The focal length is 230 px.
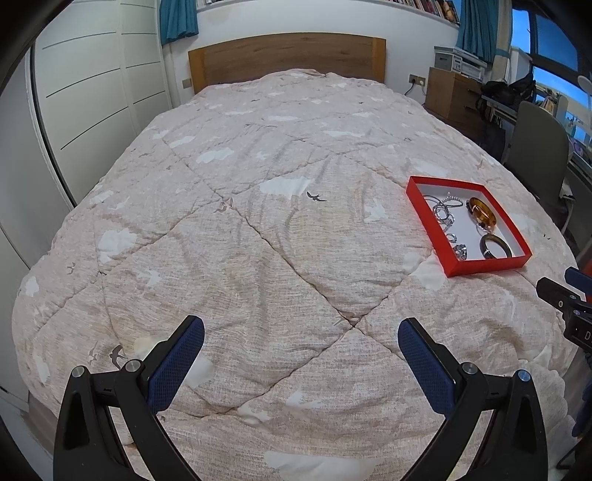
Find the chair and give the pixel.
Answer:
[537,144]

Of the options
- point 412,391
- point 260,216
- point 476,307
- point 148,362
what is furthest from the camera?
point 260,216

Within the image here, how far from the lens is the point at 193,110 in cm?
92.0

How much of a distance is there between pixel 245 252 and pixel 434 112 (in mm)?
2011

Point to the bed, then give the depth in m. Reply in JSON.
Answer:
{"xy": [259, 241], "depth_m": 0.316}

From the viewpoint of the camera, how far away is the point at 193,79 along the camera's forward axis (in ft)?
4.261

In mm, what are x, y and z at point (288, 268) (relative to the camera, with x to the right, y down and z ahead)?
(-15, 20, 289)

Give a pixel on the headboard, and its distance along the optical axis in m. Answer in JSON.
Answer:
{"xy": [287, 56], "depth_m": 1.242}

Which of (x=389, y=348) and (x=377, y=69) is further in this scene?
(x=377, y=69)

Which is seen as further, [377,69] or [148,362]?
[377,69]

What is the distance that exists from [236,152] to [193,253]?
0.326 m

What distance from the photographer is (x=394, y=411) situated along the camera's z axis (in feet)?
0.563

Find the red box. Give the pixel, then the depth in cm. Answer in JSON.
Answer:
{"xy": [485, 268], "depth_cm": 25.3}

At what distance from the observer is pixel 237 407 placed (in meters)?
0.189

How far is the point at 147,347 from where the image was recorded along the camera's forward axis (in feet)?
0.715

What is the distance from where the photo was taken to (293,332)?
23.6 cm

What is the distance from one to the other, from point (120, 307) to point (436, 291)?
17.08 inches

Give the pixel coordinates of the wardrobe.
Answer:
(93, 104)

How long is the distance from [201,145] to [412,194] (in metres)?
0.585

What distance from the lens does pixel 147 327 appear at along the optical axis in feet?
0.769

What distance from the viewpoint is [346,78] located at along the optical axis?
45.27 inches

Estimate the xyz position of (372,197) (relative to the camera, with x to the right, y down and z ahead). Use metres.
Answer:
(0.126, -0.096, 0.376)
